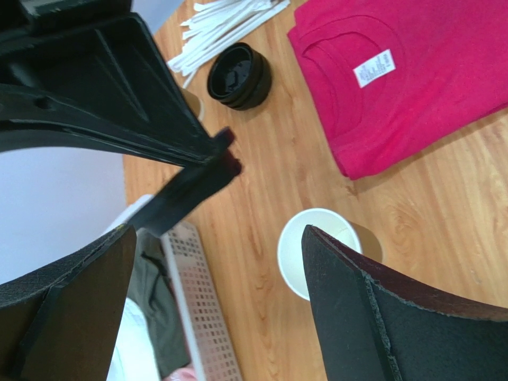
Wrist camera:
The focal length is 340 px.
my fingertips and the red cloth near (471, 48): how far apart? Give it in m.
=> 0.331 m
How far forward along the gripper's axis does the cup near (290, 260) sit relative to the gripper's fingertips? Give it in m.
=> 0.095 m
What's the lateral misalignment of the cup near (290, 260) relative to the jaws? Give it in m.
=> right: 0.072 m
